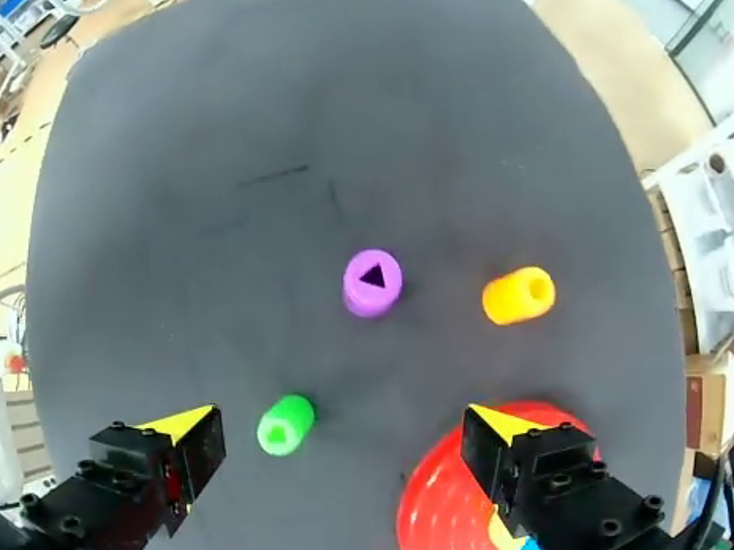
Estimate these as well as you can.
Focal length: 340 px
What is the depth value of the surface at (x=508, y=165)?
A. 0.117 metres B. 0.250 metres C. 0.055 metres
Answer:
B.
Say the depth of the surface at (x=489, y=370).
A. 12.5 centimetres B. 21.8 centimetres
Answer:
B.
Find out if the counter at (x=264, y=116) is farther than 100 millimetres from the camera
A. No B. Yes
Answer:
B.
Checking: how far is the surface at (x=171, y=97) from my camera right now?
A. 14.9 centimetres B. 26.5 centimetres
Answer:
B.
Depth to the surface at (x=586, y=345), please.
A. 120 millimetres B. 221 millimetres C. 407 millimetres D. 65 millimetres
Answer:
B.
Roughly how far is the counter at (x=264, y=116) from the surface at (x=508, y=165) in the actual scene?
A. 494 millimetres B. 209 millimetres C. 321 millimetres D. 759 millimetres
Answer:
B.
